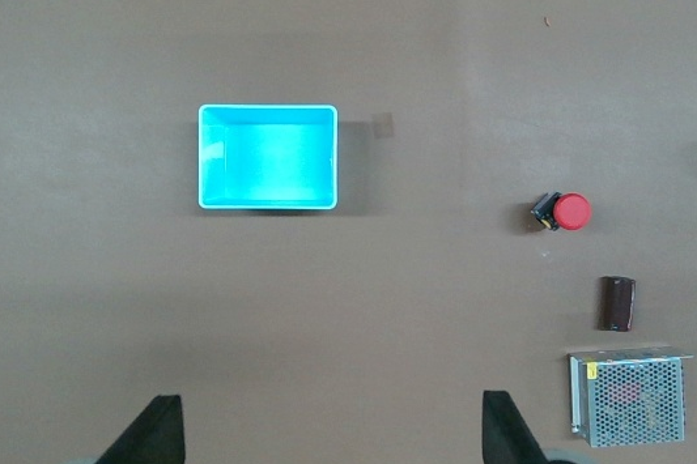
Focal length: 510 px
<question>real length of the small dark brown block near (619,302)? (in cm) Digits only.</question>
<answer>6.4</answer>
